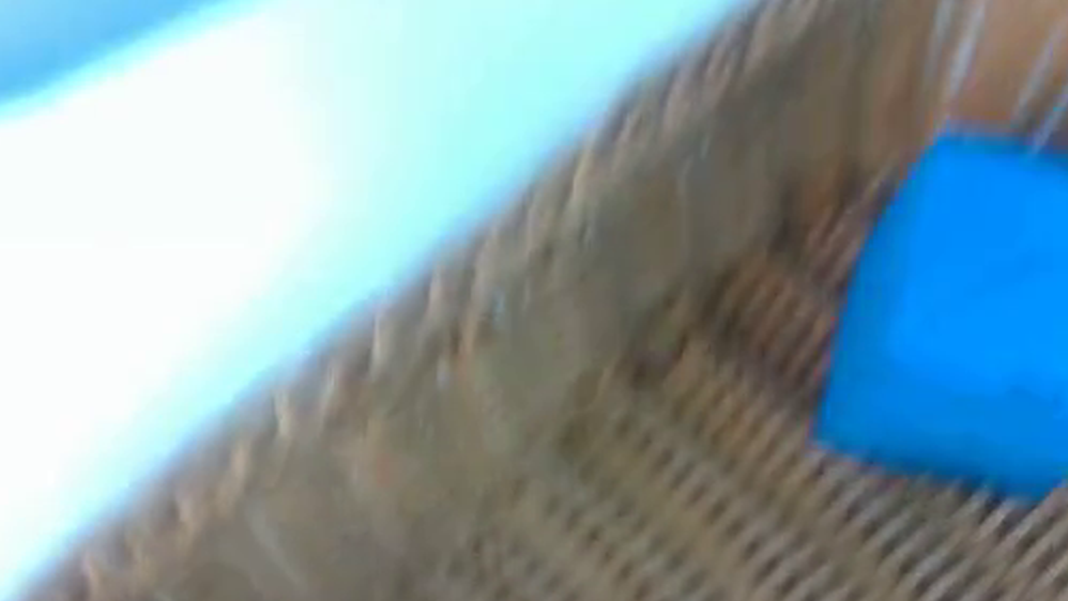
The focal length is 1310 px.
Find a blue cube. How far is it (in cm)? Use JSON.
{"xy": [989, 319], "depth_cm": 24.6}
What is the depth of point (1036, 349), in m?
0.245
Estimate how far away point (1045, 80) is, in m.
0.292
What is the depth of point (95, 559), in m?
0.232
